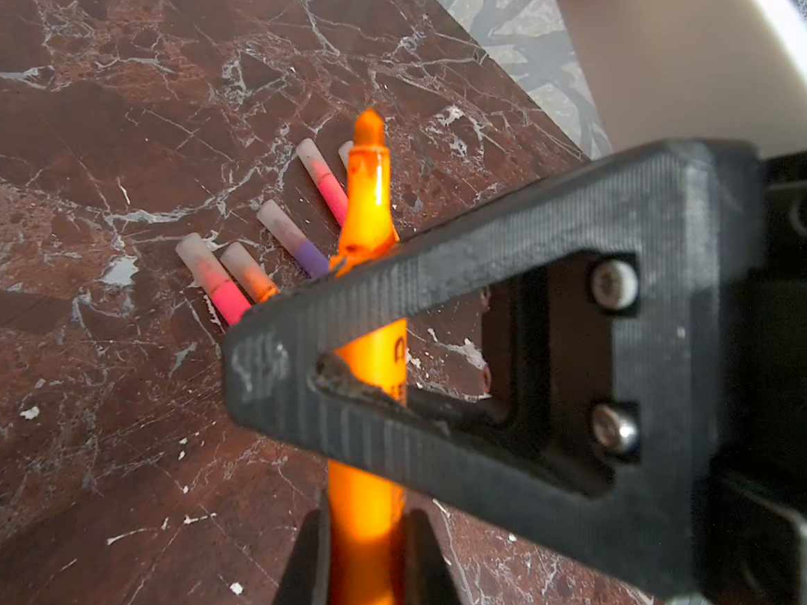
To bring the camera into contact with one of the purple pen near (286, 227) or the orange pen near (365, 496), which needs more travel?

the purple pen

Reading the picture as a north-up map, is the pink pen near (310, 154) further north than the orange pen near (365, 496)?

yes

